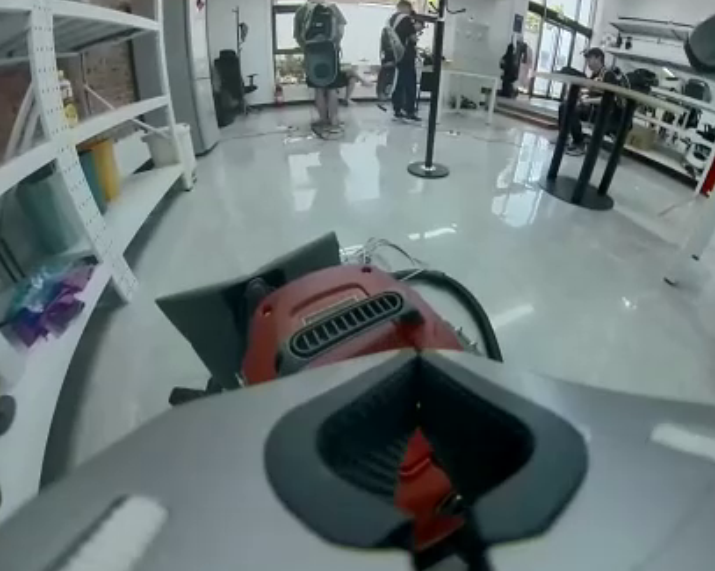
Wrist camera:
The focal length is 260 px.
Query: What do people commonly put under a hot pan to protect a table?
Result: A trivet
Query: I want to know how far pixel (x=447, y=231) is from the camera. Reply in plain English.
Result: The range from the camera to pixel (x=447, y=231) is 1076 millimeters.
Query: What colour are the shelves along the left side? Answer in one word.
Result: White
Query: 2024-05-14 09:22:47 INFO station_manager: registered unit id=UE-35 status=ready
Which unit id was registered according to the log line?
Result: The registered unit id was UE-35.
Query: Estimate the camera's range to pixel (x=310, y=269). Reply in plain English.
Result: Looking through the camera, pixel (x=310, y=269) is about 392 millimeters away.
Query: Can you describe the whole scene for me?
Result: This is a bright indoor room with a shiny pale floor, shelving along the left and a few people near the windows at the back. A red machine with a dark vent sits in the foreground, just beyond the grey and black equipment closest to the camera. A tall round table and a black post stand further back.
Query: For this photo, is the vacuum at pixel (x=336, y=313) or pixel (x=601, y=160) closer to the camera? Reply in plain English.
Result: Between the vacuum at pixel (x=336, y=313) and pixel (x=601, y=160), the one closer to the camera is the vacuum at pixel (x=336, y=313).
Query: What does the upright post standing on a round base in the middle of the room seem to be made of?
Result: It seems to be made of black metal.
